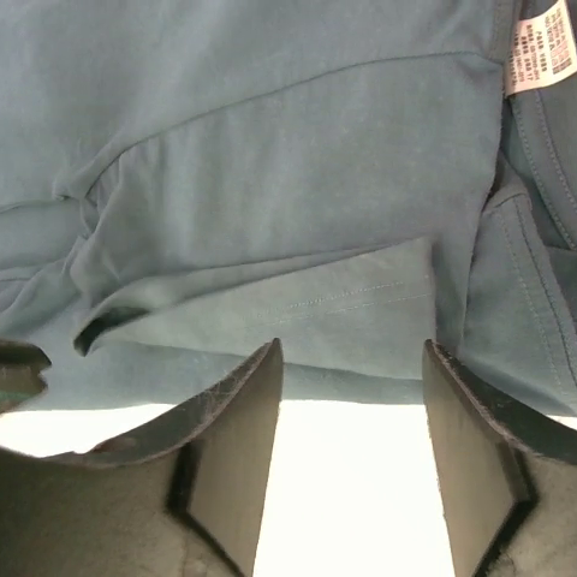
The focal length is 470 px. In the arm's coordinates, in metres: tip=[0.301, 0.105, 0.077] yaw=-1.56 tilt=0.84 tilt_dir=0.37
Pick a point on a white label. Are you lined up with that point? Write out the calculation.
White label: at (545, 57)
Where the gripper would land if it went straight down: (393, 330)
Error right in the image ≈ 0.055 m
Error up in the image ≈ 0.106 m
Image right, in the arm's axes = (cos(yaw), sin(yaw)) = (cos(-1.56), sin(-1.56)) = (0.011, -1.000)
Image up, in the arm's axes = (-sin(yaw), cos(yaw)) = (1.000, 0.011)
Move = error right * image right + error up * image up = 0.055 * (0.011, -1.000) + 0.106 * (1.000, 0.011) = (0.107, -0.054) m
Target = tip + move = (0.301, 0.105) + (0.107, -0.054) = (0.408, 0.051) m
Distance to move = sqrt(0.107^2 + (-0.054)^2) = 0.120 m
Lined up (within 0.02 m)? 0.120 >= 0.02, so no
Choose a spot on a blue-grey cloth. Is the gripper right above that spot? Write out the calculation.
Blue-grey cloth: at (213, 177)
Where the gripper would land if it went straight down: (393, 330)
Error right in the image ≈ -0.097 m
Error up in the image ≈ 0.069 m
Image right, in the arm's axes = (cos(yaw), sin(yaw)) = (cos(-1.56), sin(-1.56)) = (0.011, -1.000)
Image up, in the arm's axes = (-sin(yaw), cos(yaw)) = (1.000, 0.011)
Move = error right * image right + error up * image up = -0.097 * (0.011, -1.000) + 0.069 * (1.000, 0.011) = (0.068, 0.098) m
Target = tip + move = (0.301, 0.105) + (0.068, 0.098) = (0.369, 0.203) m
Distance to move = sqrt(0.068^2 + 0.098^2) = 0.119 m
Lined up (within 0.02 m)? 0.119 >= 0.02, so no
